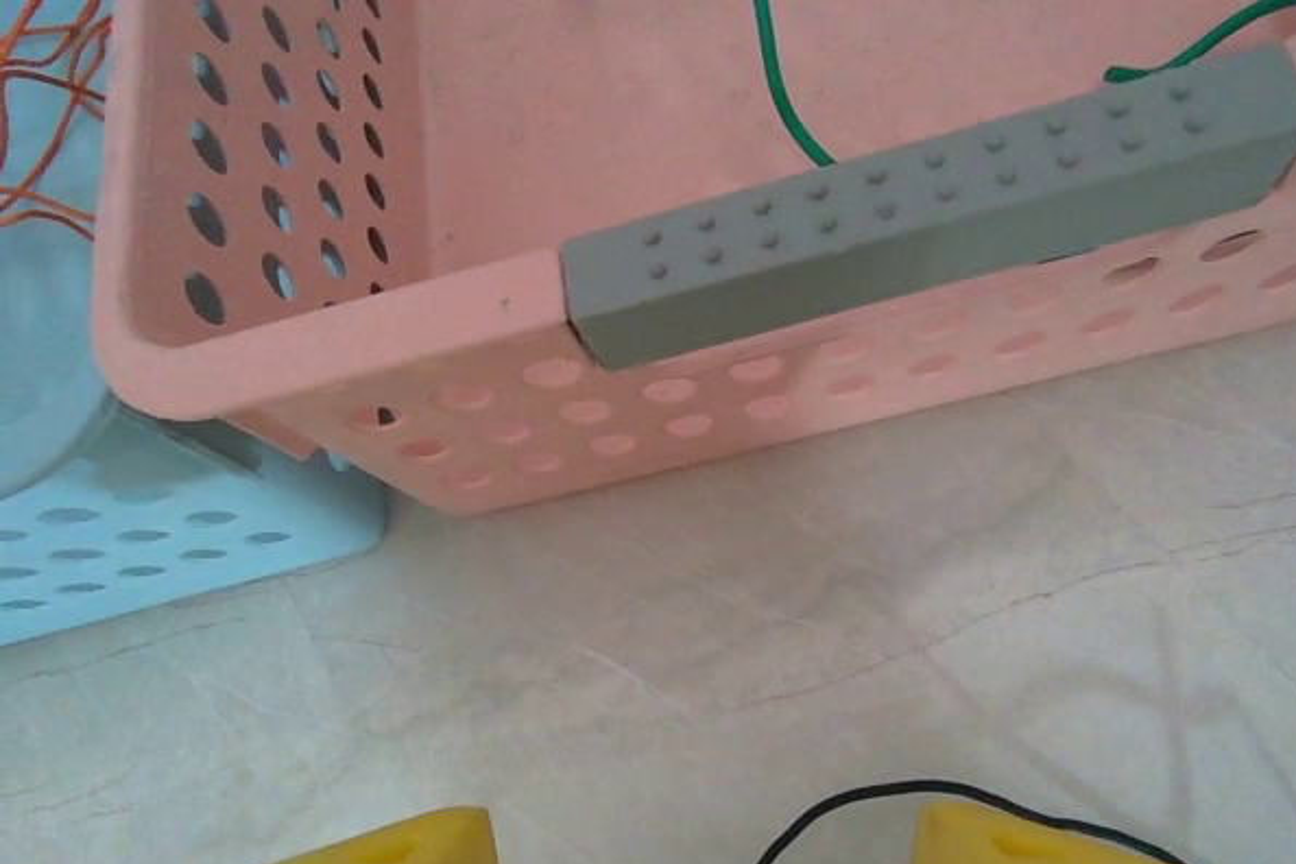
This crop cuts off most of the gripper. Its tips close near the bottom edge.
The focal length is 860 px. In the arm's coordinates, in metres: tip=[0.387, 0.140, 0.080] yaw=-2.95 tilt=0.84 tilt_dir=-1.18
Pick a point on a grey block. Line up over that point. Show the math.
Grey block: pixel (939, 210)
Going straight down, the gripper lands at: (781, 847)
Error right in the image: about 0.031 m
Error up in the image: about 0.063 m
Image right, in the arm's axes = (cos(yaw), sin(yaw)) = (cos(-2.95), sin(-2.95)) = (-0.982, -0.190)
Image up, in the arm's axes = (-sin(yaw), cos(yaw)) = (0.190, -0.982)
Move = error right * image right + error up * image up = 0.031 * (-0.982, -0.190) + 0.063 * (0.190, -0.982) = (-0.018, -0.068) m
New position = tip + move = (0.387, 0.140) + (-0.018, -0.068) = (0.369, 0.072) m
Length of the move = sqrt((-0.018)^2 + (-0.068)^2) = 0.070 m
Lined up to begin with (within 0.02 m)? 0.070 >= 0.02, so no
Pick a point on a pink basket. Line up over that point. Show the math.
Pink basket: pixel (326, 372)
Going straight down, the gripper lands at: (781, 847)
Error right in the image: about -0.041 m
Error up in the image: about 0.054 m
Image right, in the arm's axes = (cos(yaw), sin(yaw)) = (cos(-2.95), sin(-2.95)) = (-0.982, -0.190)
Image up, in the arm's axes = (-sin(yaw), cos(yaw)) = (0.190, -0.982)
Move = error right * image right + error up * image up = -0.041 * (-0.982, -0.190) + 0.054 * (0.190, -0.982) = (0.051, -0.045) m
New position = tip + move = (0.387, 0.140) + (0.051, -0.045) = (0.438, 0.095) m
Length of the move = sqrt(0.051^2 + (-0.045)^2) = 0.068 m
Lined up to begin with (within 0.02 m)? 0.068 >= 0.02, so no
